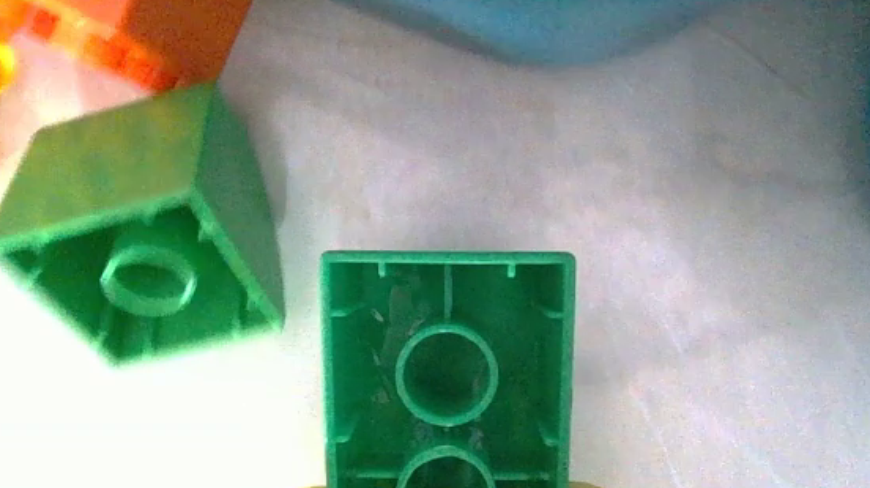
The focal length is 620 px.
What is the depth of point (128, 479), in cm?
11.6
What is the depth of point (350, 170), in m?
0.11
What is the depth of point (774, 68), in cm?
10.7
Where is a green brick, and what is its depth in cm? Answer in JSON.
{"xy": [161, 241], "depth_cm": 9.1}
